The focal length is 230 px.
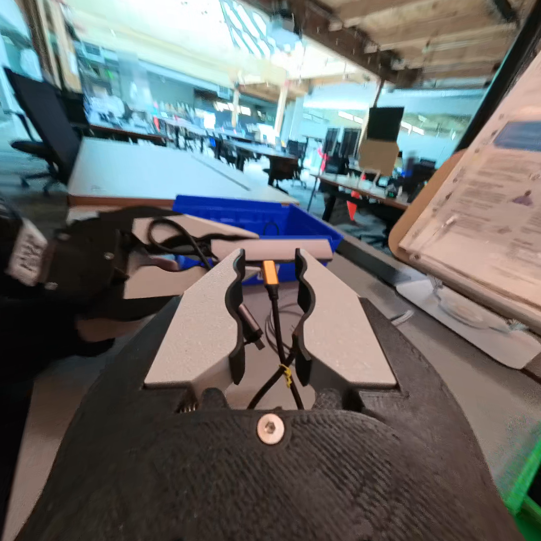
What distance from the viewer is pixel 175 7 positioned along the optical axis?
13.701ft

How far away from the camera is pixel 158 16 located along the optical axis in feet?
13.890

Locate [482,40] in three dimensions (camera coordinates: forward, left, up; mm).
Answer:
(4620, -4321, 4671)

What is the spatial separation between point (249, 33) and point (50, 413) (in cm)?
680.6

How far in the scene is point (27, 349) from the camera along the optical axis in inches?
7.93

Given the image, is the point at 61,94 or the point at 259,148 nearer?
the point at 61,94

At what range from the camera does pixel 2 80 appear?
3.669m

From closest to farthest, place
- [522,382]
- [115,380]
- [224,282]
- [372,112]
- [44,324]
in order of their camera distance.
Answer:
1. [115,380]
2. [224,282]
3. [44,324]
4. [522,382]
5. [372,112]

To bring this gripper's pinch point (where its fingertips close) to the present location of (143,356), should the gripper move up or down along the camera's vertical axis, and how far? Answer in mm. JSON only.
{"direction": "down", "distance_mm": 40}

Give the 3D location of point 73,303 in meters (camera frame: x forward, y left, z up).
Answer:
(0.160, 0.139, -0.024)

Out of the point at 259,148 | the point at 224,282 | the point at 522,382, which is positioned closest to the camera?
the point at 224,282

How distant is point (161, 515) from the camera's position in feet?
0.127

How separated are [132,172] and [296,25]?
527.8 centimetres

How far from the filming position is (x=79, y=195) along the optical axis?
564mm

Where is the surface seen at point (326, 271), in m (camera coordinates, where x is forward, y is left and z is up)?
(0.109, -0.027, -0.001)

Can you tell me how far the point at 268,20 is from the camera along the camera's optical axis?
4.280m

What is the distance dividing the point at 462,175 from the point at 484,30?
6.226 meters

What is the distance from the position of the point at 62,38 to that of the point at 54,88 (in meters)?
2.921

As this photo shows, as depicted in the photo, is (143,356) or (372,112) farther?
(372,112)

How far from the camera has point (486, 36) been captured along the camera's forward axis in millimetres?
4468

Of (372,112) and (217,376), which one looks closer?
(217,376)

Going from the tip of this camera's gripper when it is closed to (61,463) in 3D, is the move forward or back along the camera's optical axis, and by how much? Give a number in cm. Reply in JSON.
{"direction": "back", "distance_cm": 10.5}

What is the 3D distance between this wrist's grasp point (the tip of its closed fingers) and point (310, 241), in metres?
0.062

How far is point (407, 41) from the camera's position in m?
4.808

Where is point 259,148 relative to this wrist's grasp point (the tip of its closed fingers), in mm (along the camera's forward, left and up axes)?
(3544, 181, 1975)

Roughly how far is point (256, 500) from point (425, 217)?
19.85 inches

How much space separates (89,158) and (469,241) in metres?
1.265
